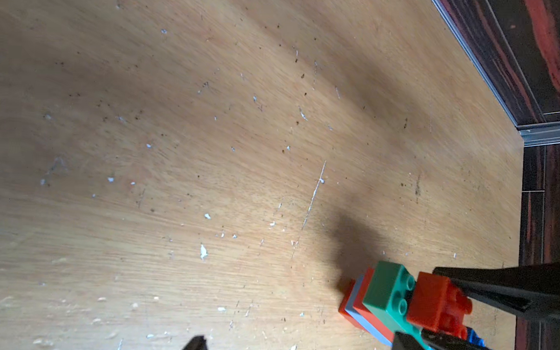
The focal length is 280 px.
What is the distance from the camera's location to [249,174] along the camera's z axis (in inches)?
7.96

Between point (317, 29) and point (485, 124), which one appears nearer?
point (317, 29)

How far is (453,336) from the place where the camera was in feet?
0.531

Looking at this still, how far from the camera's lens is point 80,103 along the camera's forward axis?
0.148 meters

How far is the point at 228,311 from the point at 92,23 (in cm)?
17.4

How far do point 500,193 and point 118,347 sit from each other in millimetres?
704

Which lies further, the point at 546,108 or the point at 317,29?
the point at 546,108

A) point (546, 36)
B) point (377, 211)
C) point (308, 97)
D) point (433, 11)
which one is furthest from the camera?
point (546, 36)

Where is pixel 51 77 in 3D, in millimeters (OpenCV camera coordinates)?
(-108, -43, 142)

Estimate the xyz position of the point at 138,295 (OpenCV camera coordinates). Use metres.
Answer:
(-0.078, 0.063, 0.156)

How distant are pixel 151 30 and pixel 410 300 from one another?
23.1 centimetres

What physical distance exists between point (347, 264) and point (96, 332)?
0.647 ft

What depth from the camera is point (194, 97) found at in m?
0.183

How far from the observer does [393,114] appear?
0.323 metres

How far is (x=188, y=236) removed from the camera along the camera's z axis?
0.174 metres

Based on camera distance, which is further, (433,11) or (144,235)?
(433,11)

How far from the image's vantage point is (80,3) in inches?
5.94

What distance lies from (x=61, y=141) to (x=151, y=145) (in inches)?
1.58

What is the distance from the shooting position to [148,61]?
0.168 meters

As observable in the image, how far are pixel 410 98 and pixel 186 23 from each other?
0.918 ft

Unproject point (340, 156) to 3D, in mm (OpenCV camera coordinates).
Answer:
(58, -15, 262)

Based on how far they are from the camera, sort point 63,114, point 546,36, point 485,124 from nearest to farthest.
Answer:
point 63,114, point 546,36, point 485,124

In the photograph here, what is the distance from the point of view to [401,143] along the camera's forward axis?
331mm
